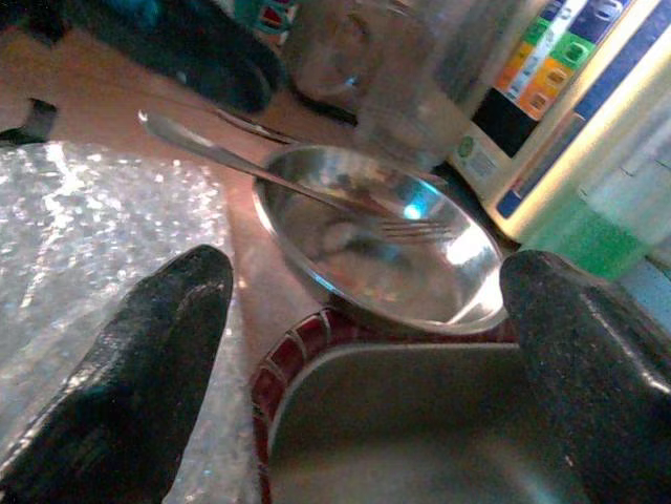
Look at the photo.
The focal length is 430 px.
A string stretched from the fork at (261, 173) to pixel (291, 255) would measure 5.1 cm.
The depth of the fork at (261, 173) is 22.2 cm.
Pixel (472, 203) has a depth from the camera of 38.4 cm.
Along the camera's viewing axis, pixel (215, 350) is 9.1 cm out.
Relative to the camera, pixel (416, 311) sits at a depth of 24.7 cm.
Looking through the camera, pixel (291, 255) is about 20.0 cm away.
In the depth comparison of pixel (435, 219) and pixel (139, 356), the closer one is pixel (139, 356).
In this image, the depth of pixel (242, 139) is roughly 32.0 cm.
